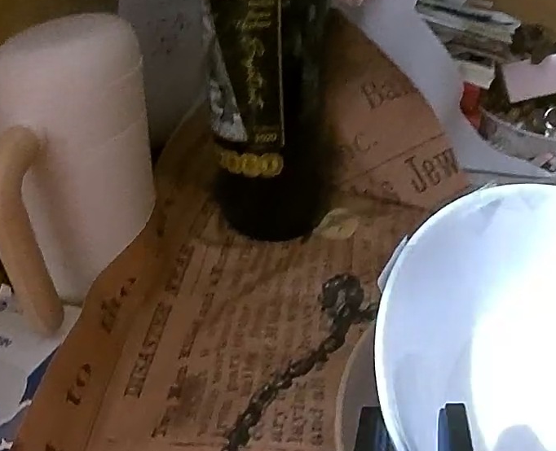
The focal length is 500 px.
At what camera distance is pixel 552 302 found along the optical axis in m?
0.15

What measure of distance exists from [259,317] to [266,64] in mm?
131

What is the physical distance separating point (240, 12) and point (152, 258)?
13.9 centimetres

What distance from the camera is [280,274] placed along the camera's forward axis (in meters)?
0.29

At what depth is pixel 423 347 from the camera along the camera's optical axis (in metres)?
0.14

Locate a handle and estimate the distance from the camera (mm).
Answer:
(10, 207), 183 mm

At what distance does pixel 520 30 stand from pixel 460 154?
0.464 feet

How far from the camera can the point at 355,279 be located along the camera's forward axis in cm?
27.7

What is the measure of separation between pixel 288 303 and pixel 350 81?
0.482 ft

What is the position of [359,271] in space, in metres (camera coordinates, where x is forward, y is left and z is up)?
(0.282, -0.046, -0.026)

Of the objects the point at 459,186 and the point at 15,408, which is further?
the point at 459,186

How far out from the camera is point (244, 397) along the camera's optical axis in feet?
0.72

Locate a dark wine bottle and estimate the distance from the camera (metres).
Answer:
(266,36), 0.240 metres

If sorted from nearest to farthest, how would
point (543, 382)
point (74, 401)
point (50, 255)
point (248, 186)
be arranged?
point (543, 382)
point (74, 401)
point (50, 255)
point (248, 186)

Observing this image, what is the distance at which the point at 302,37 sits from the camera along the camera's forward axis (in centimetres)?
25.1

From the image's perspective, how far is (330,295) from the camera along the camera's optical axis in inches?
10.64

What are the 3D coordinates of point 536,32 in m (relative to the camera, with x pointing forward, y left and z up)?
(0.368, -0.209, 0.176)

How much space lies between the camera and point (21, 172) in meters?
0.19

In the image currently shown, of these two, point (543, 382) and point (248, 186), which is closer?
point (543, 382)
